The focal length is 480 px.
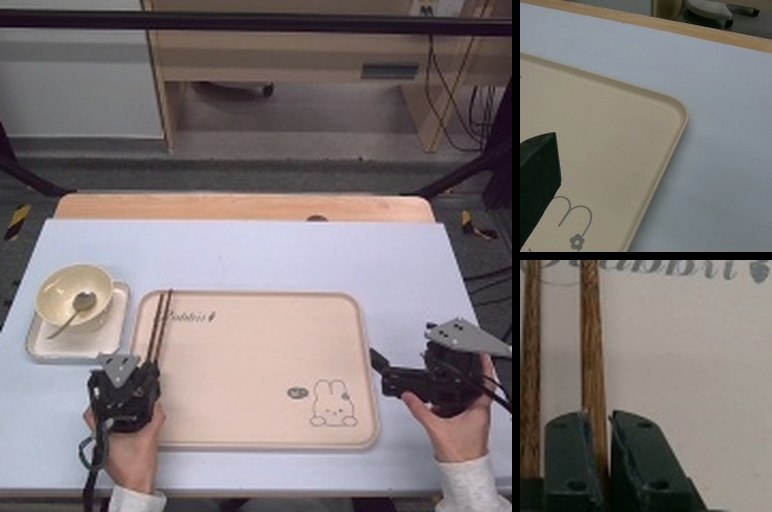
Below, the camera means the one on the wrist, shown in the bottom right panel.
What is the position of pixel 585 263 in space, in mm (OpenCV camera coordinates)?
(-22, -43, 171)

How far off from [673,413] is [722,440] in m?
0.02

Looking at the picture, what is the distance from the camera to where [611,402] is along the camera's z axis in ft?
0.45

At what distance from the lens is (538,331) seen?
0.15 meters

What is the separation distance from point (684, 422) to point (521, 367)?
0.05 metres

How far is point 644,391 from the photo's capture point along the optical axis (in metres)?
0.15

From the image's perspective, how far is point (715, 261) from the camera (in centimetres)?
20.5

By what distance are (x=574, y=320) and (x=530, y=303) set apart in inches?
0.62

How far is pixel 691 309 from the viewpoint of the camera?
0.593 ft

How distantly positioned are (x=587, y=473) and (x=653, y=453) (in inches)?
0.52

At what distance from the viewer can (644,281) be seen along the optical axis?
18.5 cm

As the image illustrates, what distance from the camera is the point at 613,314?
16.8 centimetres

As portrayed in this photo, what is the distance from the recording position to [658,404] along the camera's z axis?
0.479 ft

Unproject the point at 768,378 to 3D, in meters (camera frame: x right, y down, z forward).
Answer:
(0.039, -0.002, 0.167)

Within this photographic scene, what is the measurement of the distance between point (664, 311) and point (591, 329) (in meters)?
0.03

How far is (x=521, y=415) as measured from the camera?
0.13m

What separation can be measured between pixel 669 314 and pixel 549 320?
0.04 m

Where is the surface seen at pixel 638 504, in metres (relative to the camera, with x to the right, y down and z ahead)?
(-0.001, 0.019, 0.079)
